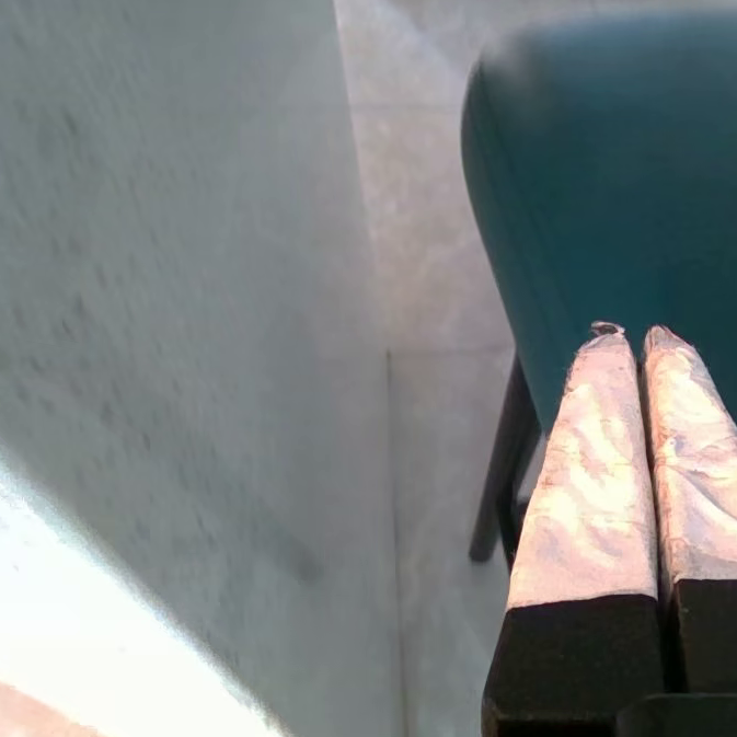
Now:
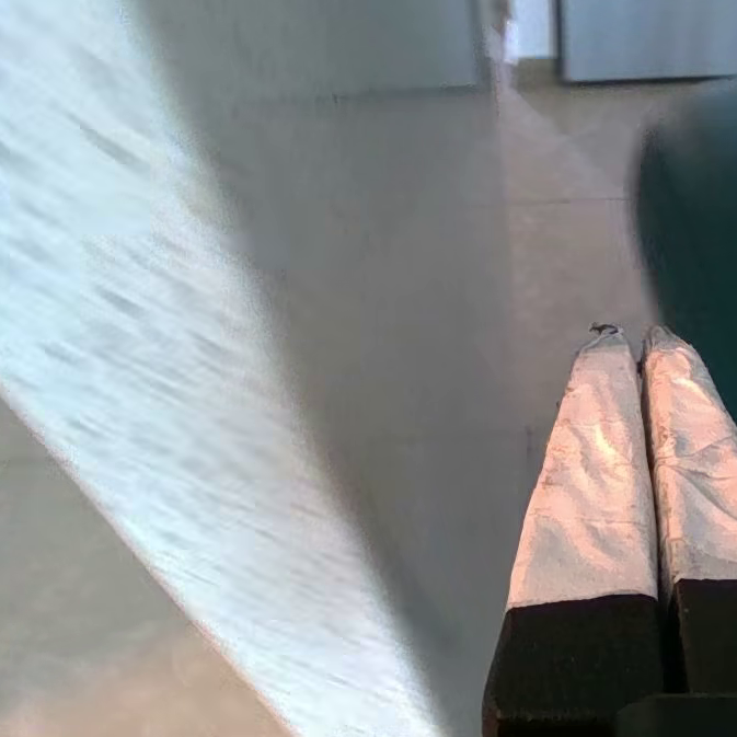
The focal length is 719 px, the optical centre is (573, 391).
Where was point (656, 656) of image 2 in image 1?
on the gripper
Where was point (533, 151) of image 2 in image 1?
[389, 49]
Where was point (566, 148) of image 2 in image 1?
[425, 47]
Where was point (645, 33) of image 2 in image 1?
out of view
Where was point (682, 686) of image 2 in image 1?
on the gripper
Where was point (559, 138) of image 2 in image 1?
[416, 35]
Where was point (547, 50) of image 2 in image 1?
out of view
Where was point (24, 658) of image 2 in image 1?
out of view
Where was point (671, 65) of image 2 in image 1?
out of view
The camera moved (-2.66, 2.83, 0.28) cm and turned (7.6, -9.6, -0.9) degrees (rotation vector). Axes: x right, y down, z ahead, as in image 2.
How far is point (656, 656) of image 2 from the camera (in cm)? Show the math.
Same point in image 1: it moves with the camera, so can't triangulate
Depth: about 7.5 cm
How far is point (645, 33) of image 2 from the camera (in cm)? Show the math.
Same point in image 1: out of view, so can't triangulate
Depth: about 175.3 cm
